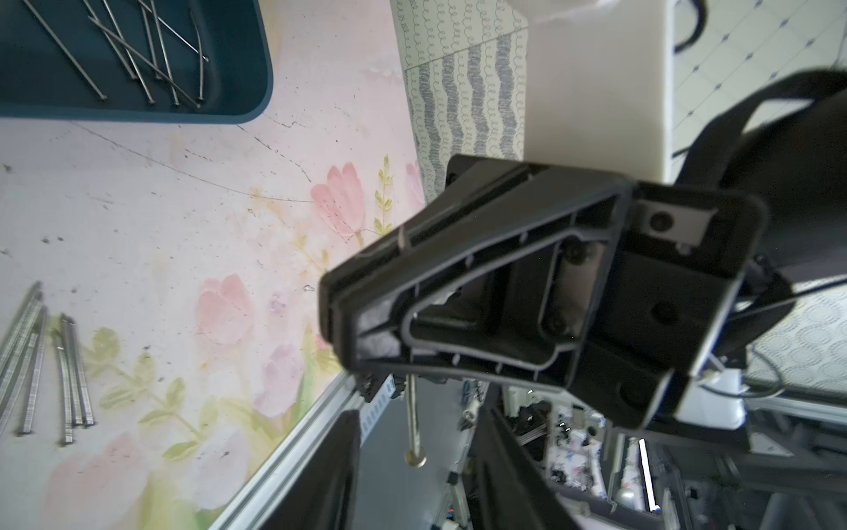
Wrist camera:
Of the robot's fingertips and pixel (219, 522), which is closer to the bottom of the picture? pixel (219, 522)
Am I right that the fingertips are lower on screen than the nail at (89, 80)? yes
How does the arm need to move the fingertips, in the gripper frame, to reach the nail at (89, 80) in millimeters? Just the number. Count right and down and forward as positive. [-228, -98, 174]
